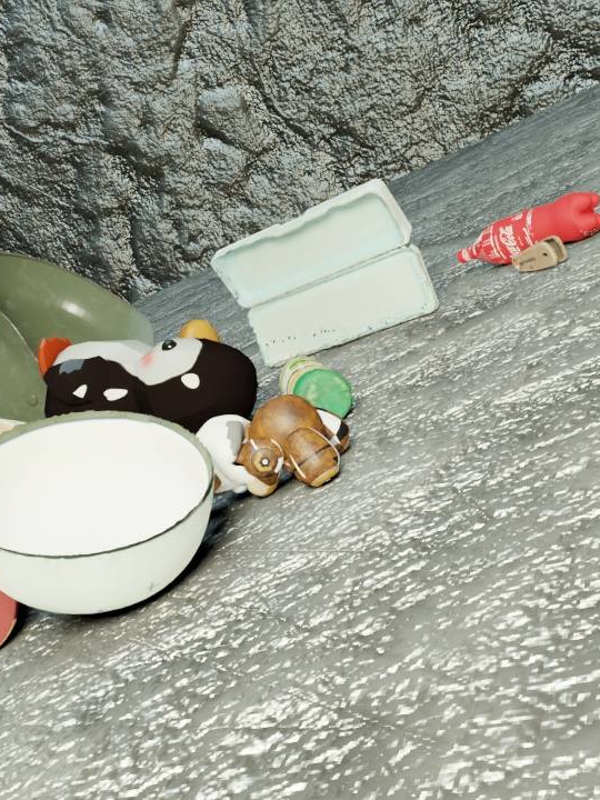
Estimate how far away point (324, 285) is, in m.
0.956
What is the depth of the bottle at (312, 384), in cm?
78.6
